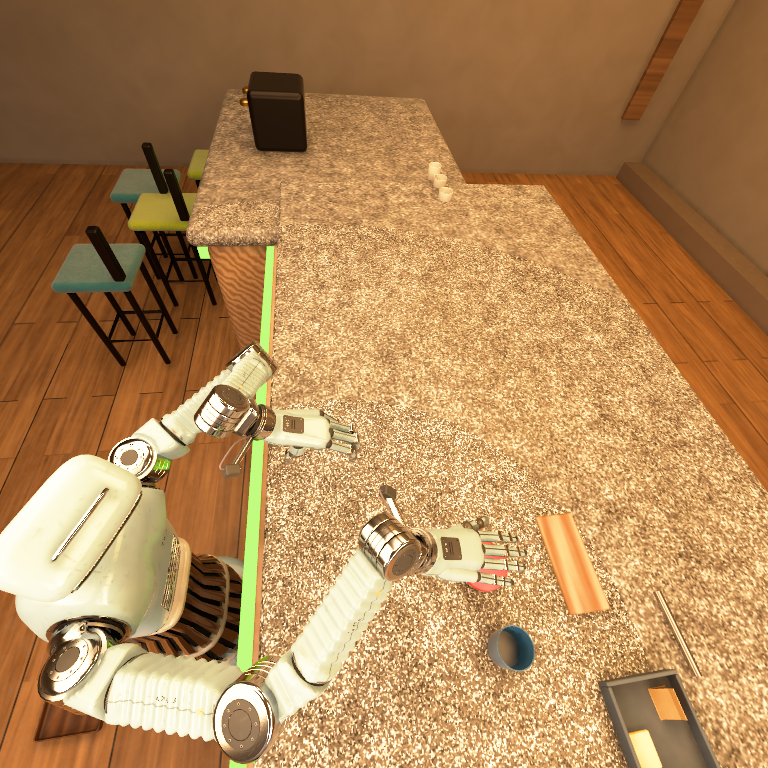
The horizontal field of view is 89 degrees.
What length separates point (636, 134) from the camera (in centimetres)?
426.8

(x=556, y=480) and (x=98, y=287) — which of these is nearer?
(x=556, y=480)

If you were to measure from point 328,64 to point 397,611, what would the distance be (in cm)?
423.7

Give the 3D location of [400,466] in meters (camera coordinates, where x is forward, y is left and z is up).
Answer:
(1.052, -0.045, -0.225)

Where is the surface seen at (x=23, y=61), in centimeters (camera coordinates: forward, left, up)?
(314.5, 293.4, 262.5)

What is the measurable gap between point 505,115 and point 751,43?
2030 mm

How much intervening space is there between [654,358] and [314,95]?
8.834 feet

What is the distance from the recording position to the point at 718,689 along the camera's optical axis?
81.3 cm

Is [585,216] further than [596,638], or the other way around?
[585,216]

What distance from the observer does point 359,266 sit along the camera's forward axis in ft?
5.072

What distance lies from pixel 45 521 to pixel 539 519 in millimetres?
981

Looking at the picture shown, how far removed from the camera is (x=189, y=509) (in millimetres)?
1952

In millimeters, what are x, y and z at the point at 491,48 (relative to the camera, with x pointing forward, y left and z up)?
(3480, -968, 3022)

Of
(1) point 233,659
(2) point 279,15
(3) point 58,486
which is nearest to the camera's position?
(3) point 58,486

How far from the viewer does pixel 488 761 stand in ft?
2.355

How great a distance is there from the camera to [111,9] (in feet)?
9.759

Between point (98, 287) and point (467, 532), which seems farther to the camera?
point (98, 287)

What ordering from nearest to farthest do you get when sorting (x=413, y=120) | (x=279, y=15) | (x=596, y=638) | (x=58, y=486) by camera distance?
1. (x=58, y=486)
2. (x=596, y=638)
3. (x=413, y=120)
4. (x=279, y=15)

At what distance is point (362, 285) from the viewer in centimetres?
147.9

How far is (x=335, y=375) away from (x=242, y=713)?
2.777 feet

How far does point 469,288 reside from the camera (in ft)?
4.992

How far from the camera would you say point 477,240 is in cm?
172.3

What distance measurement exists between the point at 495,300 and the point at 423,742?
1306 mm
